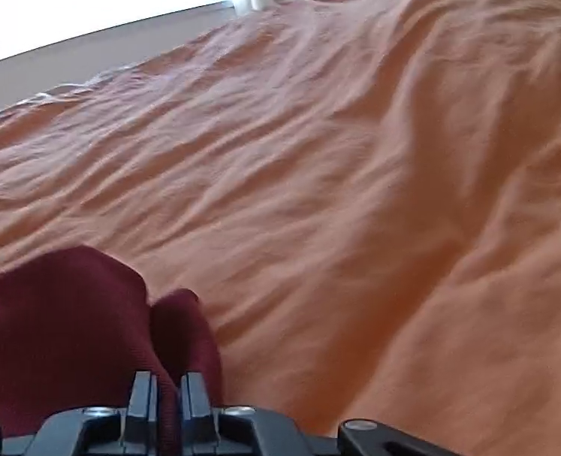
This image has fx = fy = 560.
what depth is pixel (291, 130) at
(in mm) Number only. 446
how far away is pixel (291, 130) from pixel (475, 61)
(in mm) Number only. 171
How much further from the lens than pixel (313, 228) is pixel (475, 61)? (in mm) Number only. 135
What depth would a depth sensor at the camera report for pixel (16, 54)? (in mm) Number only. 2410
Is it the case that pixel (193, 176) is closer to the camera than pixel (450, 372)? no
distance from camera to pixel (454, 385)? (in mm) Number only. 192
